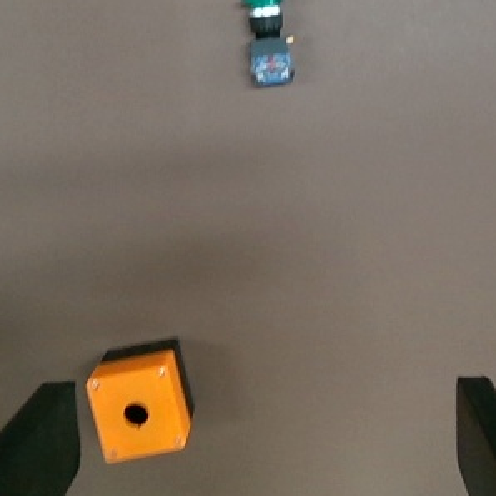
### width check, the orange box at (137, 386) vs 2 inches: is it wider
Yes.

